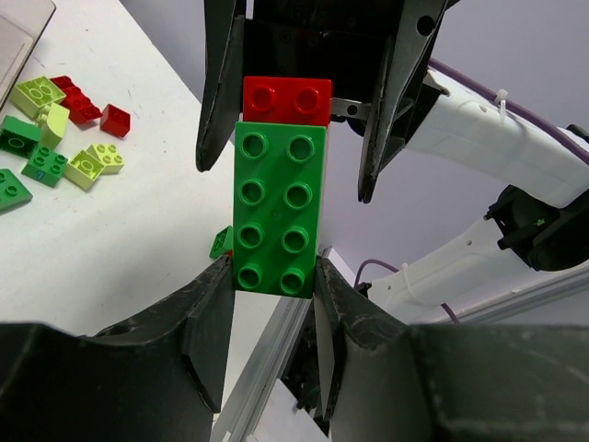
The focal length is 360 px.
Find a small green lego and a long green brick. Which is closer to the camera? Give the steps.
Small green lego: at (19, 135), depth ≈ 35.7 cm
Long green brick: at (279, 157), depth ≈ 12.6 cm
Comparison: 12.6 < 35.7
Answer: long green brick
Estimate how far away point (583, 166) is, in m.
0.317
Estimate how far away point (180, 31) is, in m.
0.725
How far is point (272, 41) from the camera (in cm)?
19.0
